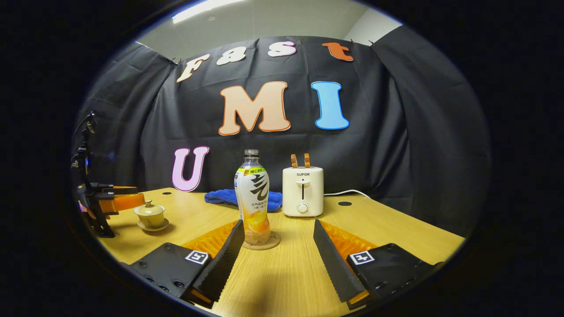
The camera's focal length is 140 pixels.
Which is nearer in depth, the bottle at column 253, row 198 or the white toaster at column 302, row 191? the bottle
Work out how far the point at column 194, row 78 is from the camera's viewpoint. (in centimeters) approximately 76.7 cm
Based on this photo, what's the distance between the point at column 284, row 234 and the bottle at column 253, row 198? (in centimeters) approximately 15.8 cm
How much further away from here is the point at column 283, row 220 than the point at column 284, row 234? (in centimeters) approximately 9.0 cm
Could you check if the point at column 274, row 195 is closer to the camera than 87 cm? yes
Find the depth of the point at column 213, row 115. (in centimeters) approximately 73.8 cm
